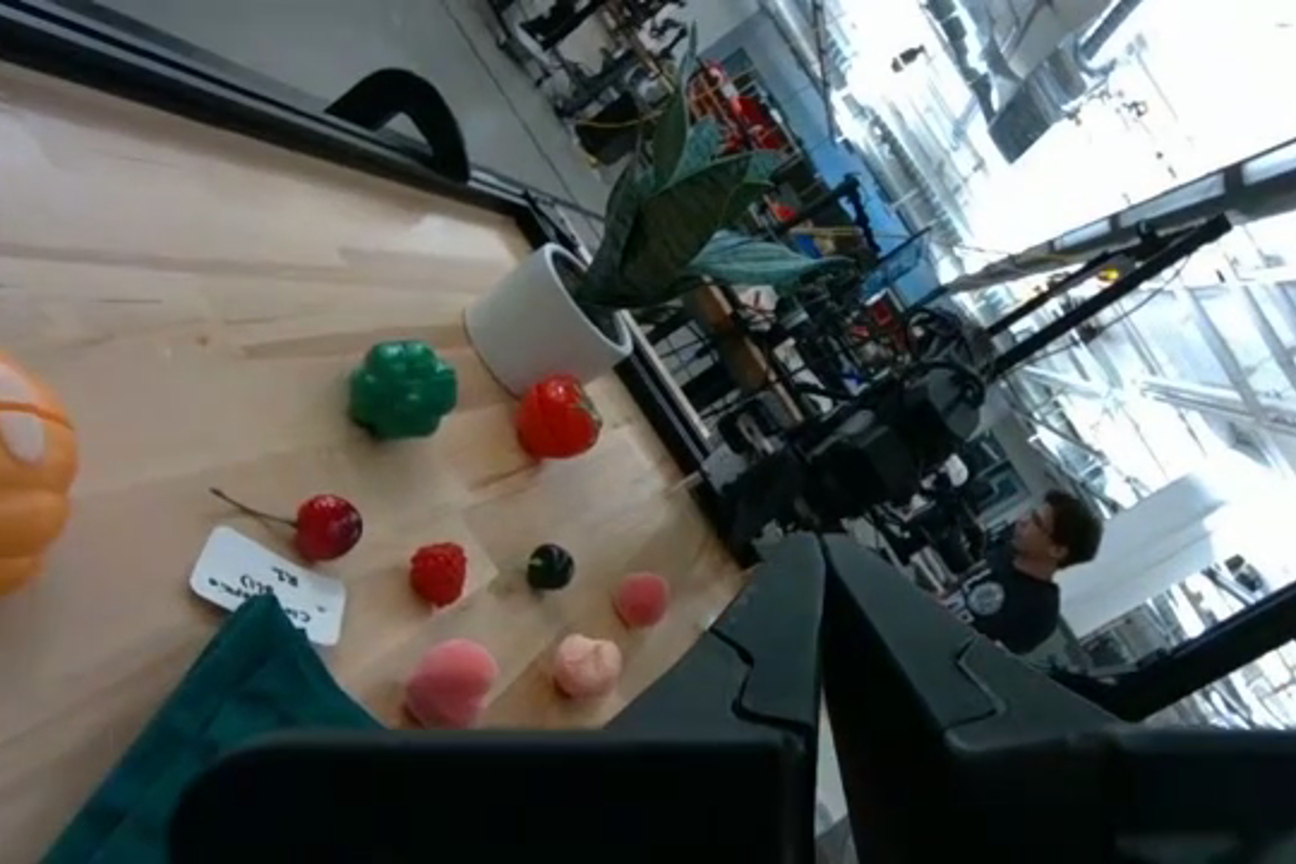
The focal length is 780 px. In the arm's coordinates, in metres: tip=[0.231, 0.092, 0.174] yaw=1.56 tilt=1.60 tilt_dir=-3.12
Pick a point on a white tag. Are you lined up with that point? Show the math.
White tag: pixel (241, 572)
Spot straight below the gripper: below the image
Offset right in the image ≈ -0.049 m
Offset up in the image ≈ 0.137 m
Image right, in the arm's axes = (cos(yaw), sin(yaw)) = (cos(1.56), sin(1.56)) = (0.011, 1.000)
Image up, in the arm's axes = (-sin(yaw), cos(yaw)) = (-1.000, 0.011)
Move = offset right × image right + offset up × image up = -0.049 × (0.011, 1.000) + 0.137 × (-1.000, 0.011) = (-0.138, -0.047) m
Target = tip + move = (0.231, 0.092) + (-0.138, -0.047) = (0.093, 0.045) m
Distance to move = √((-0.138)² + (-0.047)²) = 0.146 m
Lined up (within 0.02 m)? 0.146 ≥ 0.02, so no
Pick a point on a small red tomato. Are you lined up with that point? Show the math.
Small red tomato: pixel (555, 416)
Spot straight below the gripper: below the image
Offset right in the image ≈ -0.013 m
Offset up in the image ≈ 0.378 m
Image right, in the arm's axes = (cos(yaw), sin(yaw)) = (cos(1.56), sin(1.56)) = (0.011, 1.000)
Image up, in the arm's axes = (-sin(yaw), cos(yaw)) = (-1.000, 0.011)
Move = offset right × image right + offset up × image up = -0.013 × (0.011, 1.000) + 0.378 × (-1.000, 0.011) = (-0.378, -0.009) m
Target = tip + move = (0.231, 0.092) + (-0.378, -0.009) = (-0.147, 0.083) m
Distance to move = √((-0.378)² + (-0.009)²) = 0.378 m
Lined up (within 0.02 m)? 0.378 ≥ 0.02, so no
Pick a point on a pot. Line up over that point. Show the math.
Pot: pixel (534, 334)
Spot straight below the gripper: below the image
Offset right in the image ≈ -0.062 m
Offset up in the image ≈ 0.416 m
Image right, in the arm's axes = (cos(yaw), sin(yaw)) = (cos(1.56), sin(1.56)) = (0.011, 1.000)
Image up, in the arm's axes = (-sin(yaw), cos(yaw)) = (-1.000, 0.011)
Move = offset right × image right + offset up × image up = -0.062 × (0.011, 1.000) + 0.416 × (-1.000, 0.011) = (-0.417, -0.057) m
Target = tip + move = (0.231, 0.092) + (-0.417, -0.057) = (-0.186, 0.035) m
Distance to move = √((-0.417)² + (-0.057)²) = 0.421 m
Lined up before the move (within 0.02 m)? 0.421 ≥ 0.02, so no
